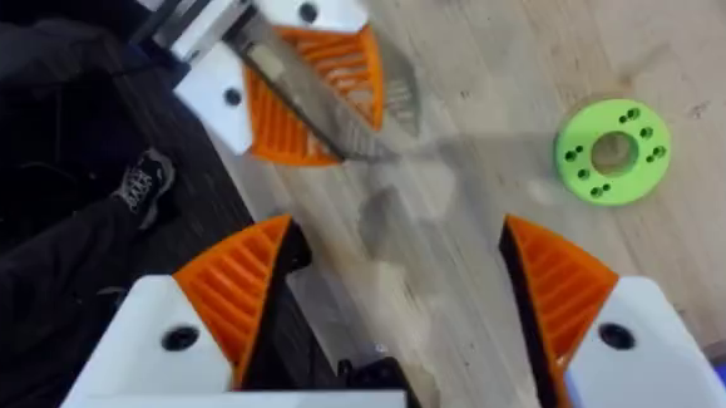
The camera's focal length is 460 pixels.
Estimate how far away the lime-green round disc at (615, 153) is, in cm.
38.5
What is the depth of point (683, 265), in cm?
41.0
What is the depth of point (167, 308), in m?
0.12
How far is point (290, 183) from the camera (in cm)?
45.6
